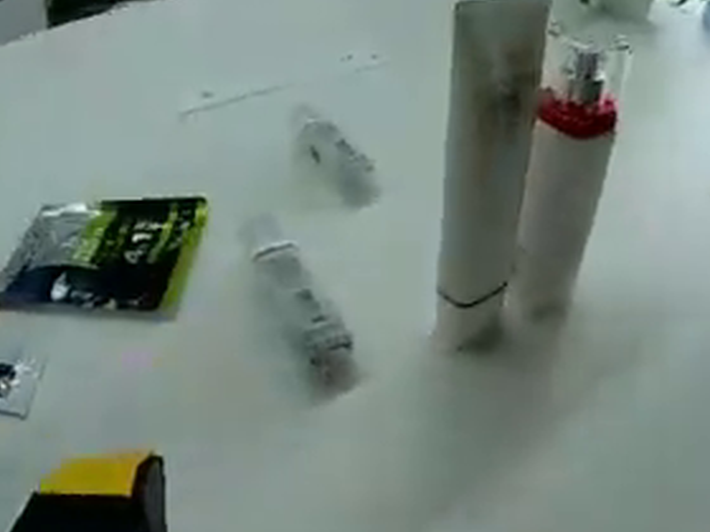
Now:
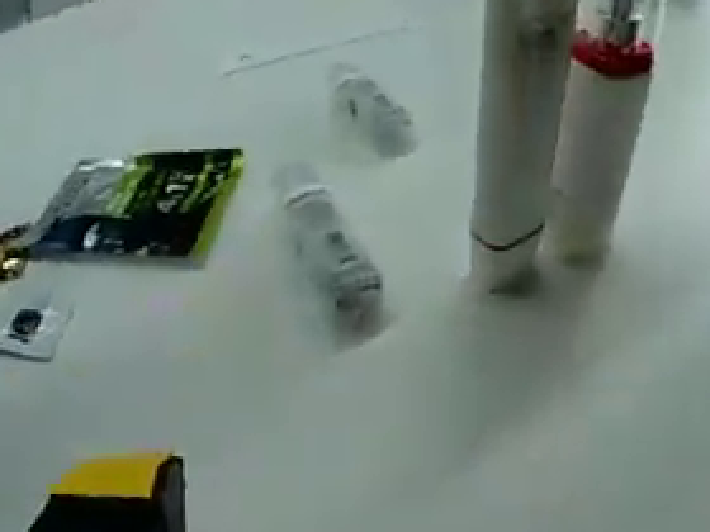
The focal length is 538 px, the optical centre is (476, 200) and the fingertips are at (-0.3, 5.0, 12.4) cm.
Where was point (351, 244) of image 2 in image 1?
[321, 304]
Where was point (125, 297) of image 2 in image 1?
[96, 351]
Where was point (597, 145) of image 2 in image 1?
[561, 204]
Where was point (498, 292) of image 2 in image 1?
[465, 348]
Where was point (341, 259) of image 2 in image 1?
[312, 318]
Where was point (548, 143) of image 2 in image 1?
[514, 202]
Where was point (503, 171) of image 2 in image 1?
[469, 230]
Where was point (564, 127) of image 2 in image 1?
[529, 187]
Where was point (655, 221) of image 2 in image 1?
[617, 266]
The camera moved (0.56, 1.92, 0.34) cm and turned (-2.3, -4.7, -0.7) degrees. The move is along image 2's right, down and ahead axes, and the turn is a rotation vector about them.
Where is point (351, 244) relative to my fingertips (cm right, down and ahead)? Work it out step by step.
In image 1: (321, 304)
Lens distortion: too large to triangulate
Depth ≈ 27.6 cm
Right of the camera ≈ -6.6 cm
Down from the camera ≈ 2.3 cm
Offset = (right, down, depth) - fingertips = (-6.6, 2.3, 27.6) - (-0.3, 5.0, 12.4) = (-6.3, -2.7, 15.2) cm
Would the fingertips close on that exact spot? no
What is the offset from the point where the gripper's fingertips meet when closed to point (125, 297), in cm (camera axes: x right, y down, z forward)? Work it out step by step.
In image 1: (96, 351)
Lens distortion: too large to triangulate
Depth ≈ 26.3 cm
Right of the camera ≈ -20.6 cm
Down from the camera ≈ 5.7 cm
Offset = (right, down, depth) - fingertips = (-20.6, 5.7, 26.3) - (-0.3, 5.0, 12.4) = (-20.3, 0.7, 13.9) cm
Would the fingertips close on that exact spot? no
